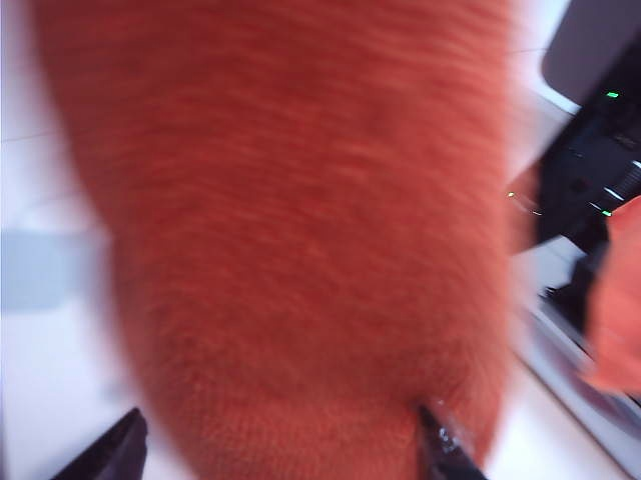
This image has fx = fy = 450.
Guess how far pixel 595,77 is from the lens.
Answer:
about 583 mm
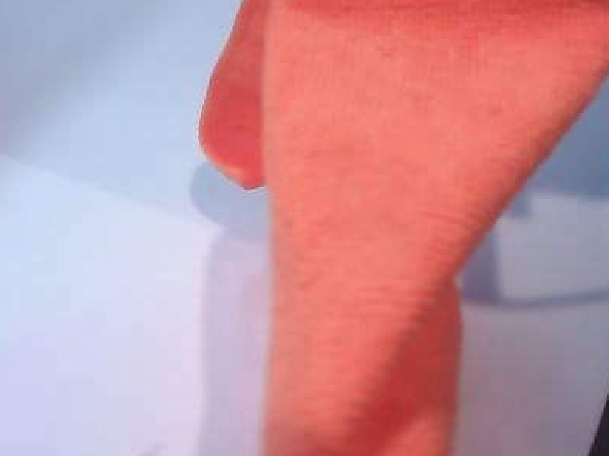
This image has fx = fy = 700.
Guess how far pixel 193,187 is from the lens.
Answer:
about 350 mm
